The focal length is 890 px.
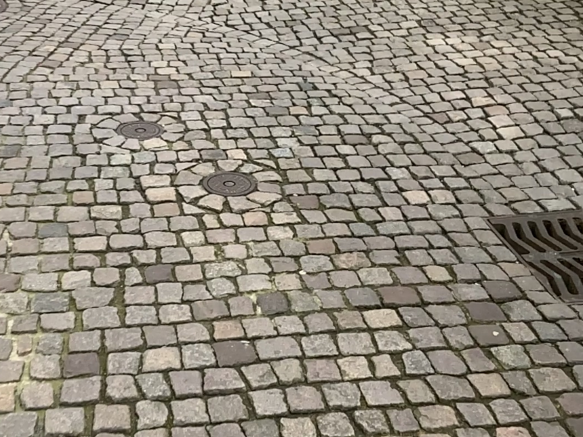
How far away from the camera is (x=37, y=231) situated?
2.82 m

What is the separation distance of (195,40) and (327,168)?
1.61m

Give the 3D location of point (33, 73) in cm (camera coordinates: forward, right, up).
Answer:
(408, -121, 68)

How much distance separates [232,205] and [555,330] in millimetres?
1129

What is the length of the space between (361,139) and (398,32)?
1.45 m

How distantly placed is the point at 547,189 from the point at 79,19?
283 centimetres

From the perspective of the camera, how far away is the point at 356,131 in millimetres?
3664

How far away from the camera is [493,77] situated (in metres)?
4.25

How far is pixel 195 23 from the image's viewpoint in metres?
4.88

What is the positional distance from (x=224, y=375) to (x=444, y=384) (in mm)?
551

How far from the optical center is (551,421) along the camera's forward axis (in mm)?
2165

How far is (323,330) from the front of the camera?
2429 millimetres

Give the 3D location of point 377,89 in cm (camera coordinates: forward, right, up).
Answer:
(408, 39, 59)

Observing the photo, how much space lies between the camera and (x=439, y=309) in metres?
2.56

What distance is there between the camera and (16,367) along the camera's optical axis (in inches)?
86.3

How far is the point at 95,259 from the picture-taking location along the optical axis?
268 centimetres

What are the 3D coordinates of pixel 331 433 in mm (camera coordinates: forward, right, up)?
(2071, 92, -497)
